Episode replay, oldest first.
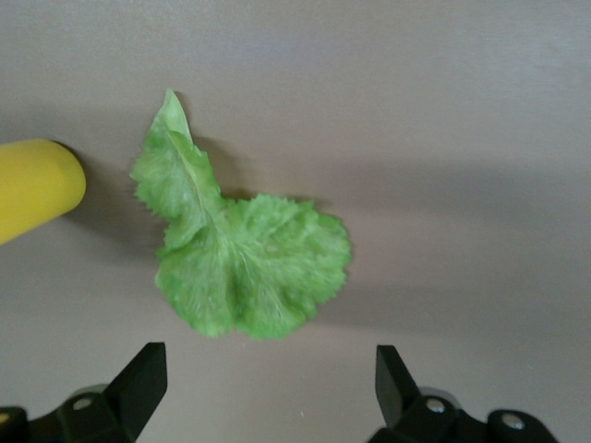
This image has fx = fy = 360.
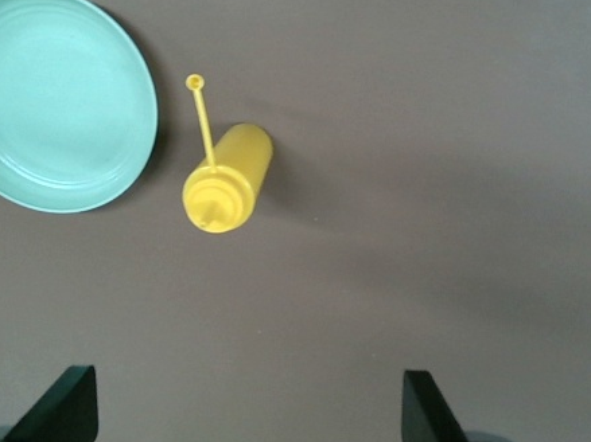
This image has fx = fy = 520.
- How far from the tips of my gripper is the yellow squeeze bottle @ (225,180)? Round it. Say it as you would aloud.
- Nineteen centimetres.
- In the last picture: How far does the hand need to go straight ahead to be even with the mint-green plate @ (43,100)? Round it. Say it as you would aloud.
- Thirty-two centimetres.
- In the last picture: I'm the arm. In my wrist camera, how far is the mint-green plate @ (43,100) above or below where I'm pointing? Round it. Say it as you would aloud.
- Up by eleven centimetres.
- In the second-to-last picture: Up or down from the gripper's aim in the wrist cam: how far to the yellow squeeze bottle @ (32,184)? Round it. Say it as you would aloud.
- Up by eight centimetres.
